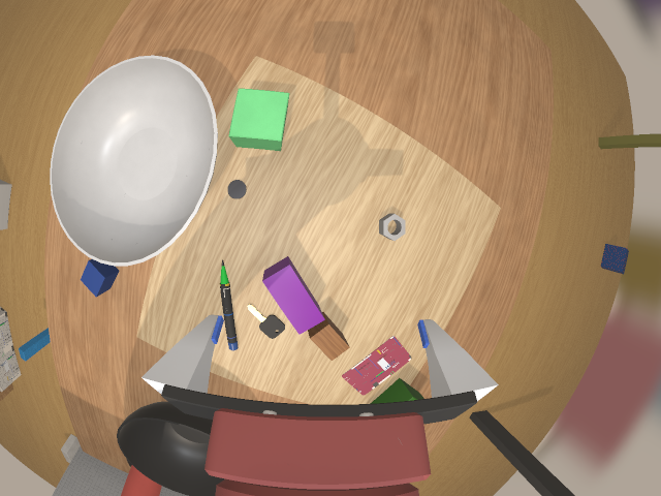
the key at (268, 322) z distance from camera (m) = 0.276
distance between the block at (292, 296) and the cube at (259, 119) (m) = 0.161
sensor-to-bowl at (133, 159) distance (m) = 0.216
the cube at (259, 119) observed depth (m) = 0.200
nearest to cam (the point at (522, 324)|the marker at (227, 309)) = marker at (227, 309)
